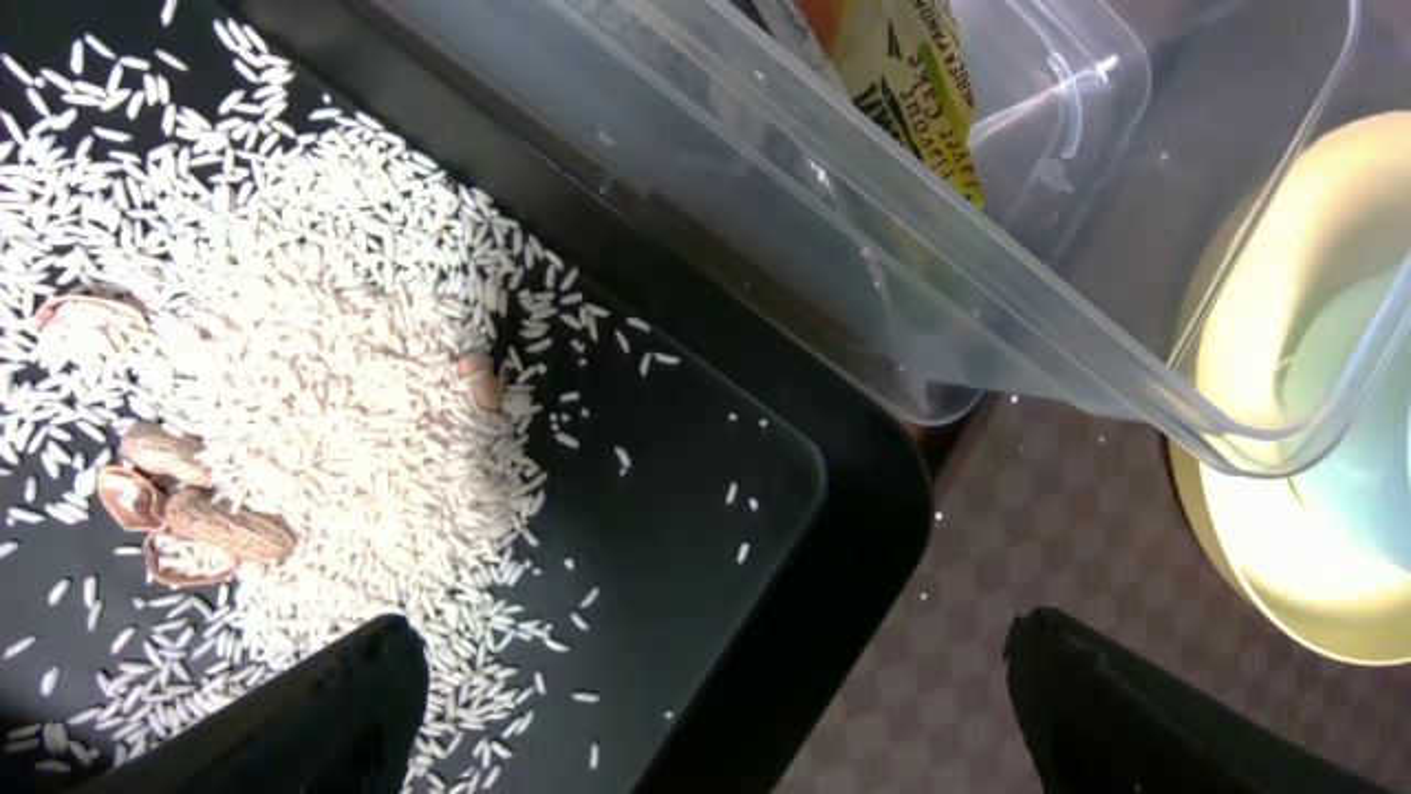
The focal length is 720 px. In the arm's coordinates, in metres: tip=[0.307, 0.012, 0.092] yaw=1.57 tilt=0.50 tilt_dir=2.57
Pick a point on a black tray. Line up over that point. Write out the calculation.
Black tray: at (722, 642)
Where the gripper would land: (600, 509)
Gap right in the picture ≈ 0.035 m
Gap up in the picture ≈ -0.040 m
Picture right, in the arm's axes = (cos(yaw), sin(yaw)) = (cos(1.57), sin(1.57)) = (0.001, 1.000)
Picture up, in the arm's axes = (-sin(yaw), cos(yaw)) = (-1.000, 0.001)
Move = gap right × picture right + gap up × picture up = 0.035 × (0.001, 1.000) + (-0.040) × (-1.000, 0.001) = (0.040, 0.035) m
New position = tip + move = (0.307, 0.012) + (0.040, 0.035) = (0.347, 0.047) m
Distance to move = √(0.040² + 0.035²) = 0.053 m
Lined up to begin with (within 0.02 m)? 0.053 ≥ 0.02, so no
